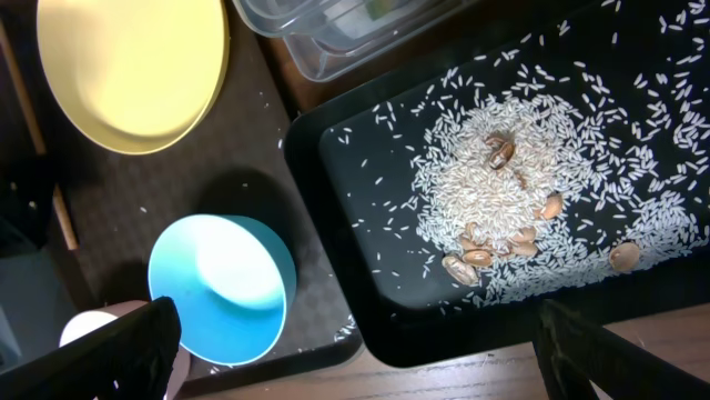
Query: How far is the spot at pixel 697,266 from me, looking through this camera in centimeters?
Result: 22.0
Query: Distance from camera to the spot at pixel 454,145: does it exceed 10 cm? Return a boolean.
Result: True
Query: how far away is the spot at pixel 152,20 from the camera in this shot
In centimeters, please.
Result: 29.5
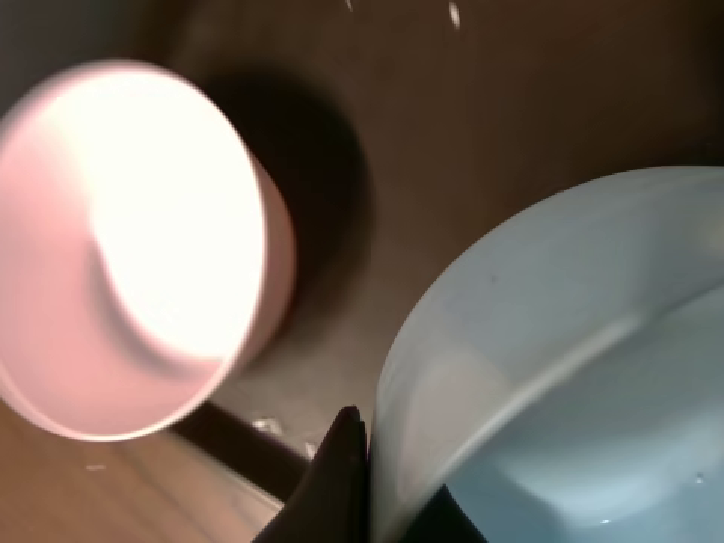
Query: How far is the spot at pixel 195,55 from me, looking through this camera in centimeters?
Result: 20.7
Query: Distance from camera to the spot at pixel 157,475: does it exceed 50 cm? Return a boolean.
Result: False
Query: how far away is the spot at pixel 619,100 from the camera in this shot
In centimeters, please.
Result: 16.0
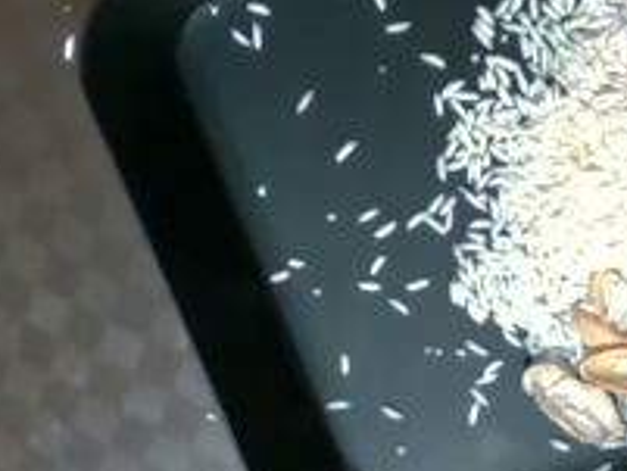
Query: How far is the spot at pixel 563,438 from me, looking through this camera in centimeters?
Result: 27.2
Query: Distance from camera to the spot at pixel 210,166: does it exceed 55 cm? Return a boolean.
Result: False
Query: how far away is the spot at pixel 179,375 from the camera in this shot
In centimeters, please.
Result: 29.4
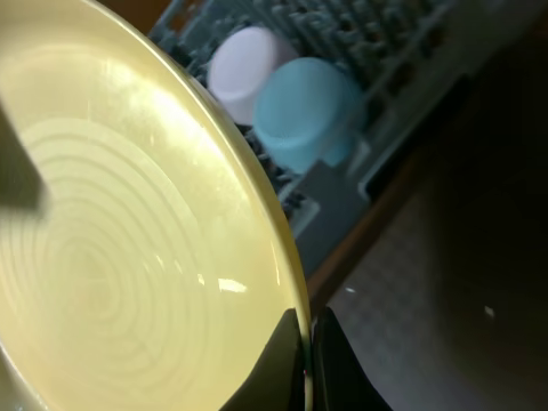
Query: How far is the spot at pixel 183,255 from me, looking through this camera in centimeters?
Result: 11.0
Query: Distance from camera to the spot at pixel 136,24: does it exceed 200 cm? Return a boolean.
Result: False
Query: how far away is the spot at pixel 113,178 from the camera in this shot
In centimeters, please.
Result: 11.7
